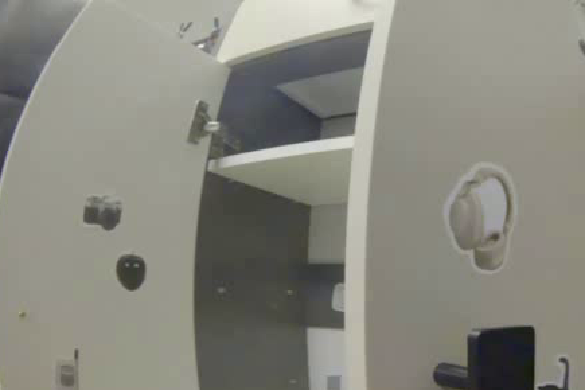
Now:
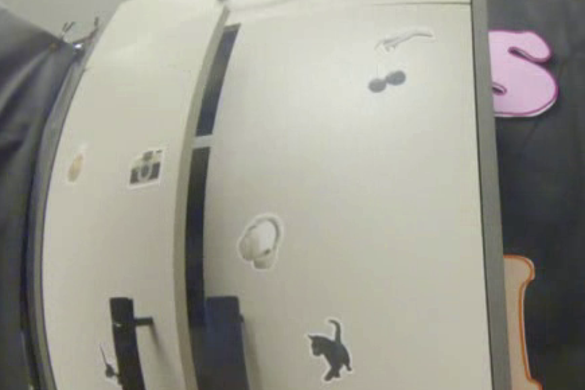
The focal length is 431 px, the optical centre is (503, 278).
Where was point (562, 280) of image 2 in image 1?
out of view
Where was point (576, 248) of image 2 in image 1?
out of view
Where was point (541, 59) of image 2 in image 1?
out of view
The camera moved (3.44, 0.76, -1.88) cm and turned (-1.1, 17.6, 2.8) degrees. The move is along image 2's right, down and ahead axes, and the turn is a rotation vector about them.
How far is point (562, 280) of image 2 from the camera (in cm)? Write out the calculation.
Same point in image 1: out of view, so can't triangulate
Estimated depth ≈ 82.6 cm
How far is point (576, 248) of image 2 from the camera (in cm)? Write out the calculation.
Same point in image 1: out of view, so can't triangulate
Estimated depth ≈ 82.3 cm
